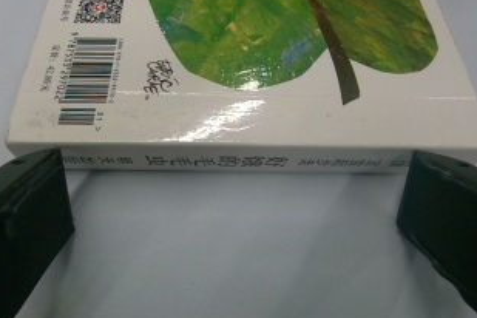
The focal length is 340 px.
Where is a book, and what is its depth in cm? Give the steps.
Pixel: (243, 76)
Opposite edges: (23, 77), (468, 77)
Apparent size = 468 − 23 = 445 px
Actual size ≈ 11.9 cm
Distance from the camera = focal length × actual size / apparent size = 340 × 11.9 / 445 = 9.1 cm
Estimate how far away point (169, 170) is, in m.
0.103
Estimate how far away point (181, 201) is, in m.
0.100
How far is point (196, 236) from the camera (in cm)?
9.6
